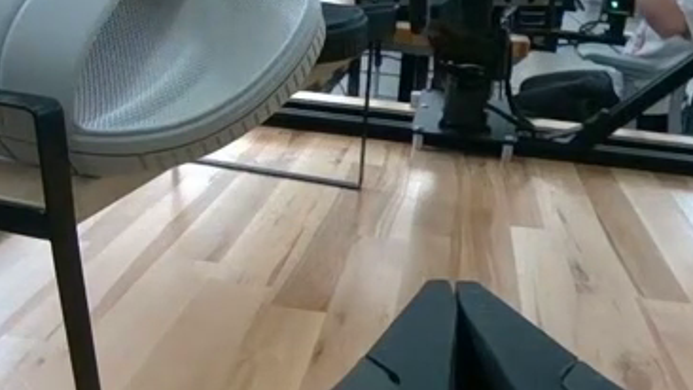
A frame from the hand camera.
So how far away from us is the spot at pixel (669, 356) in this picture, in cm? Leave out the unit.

38.3

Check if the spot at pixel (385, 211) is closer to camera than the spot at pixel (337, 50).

No.

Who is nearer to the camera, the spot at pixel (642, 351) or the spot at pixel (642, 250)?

spot at pixel (642, 351)

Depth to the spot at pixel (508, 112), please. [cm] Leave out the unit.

74.0

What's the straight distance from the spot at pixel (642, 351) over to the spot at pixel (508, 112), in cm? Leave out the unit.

40.9

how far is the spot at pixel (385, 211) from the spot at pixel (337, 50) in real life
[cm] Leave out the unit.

19.9

